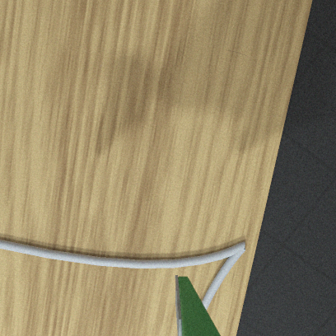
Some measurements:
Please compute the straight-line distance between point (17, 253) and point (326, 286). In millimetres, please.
208 mm

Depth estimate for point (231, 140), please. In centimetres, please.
27.3 cm

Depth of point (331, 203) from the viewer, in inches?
11.1 in

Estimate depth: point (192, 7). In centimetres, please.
26.0 cm

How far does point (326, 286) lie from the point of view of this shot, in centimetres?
29.1 cm

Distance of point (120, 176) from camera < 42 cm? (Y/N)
Y

